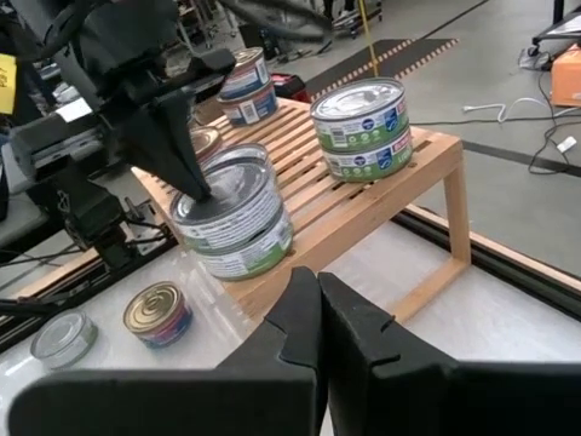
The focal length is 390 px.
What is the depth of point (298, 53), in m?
4.489
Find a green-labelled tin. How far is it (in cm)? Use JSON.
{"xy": [366, 165], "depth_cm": 35.0}
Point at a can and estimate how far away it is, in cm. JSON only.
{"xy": [358, 114], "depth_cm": 32.8}
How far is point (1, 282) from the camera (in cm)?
83.9
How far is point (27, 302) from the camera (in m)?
0.629
